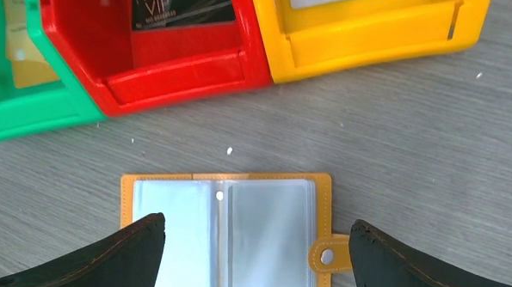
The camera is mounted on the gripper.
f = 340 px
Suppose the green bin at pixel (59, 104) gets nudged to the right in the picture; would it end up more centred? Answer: yes
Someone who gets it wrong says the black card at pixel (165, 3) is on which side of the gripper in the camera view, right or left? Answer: right
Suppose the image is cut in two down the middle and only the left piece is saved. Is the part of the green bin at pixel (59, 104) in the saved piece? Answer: yes
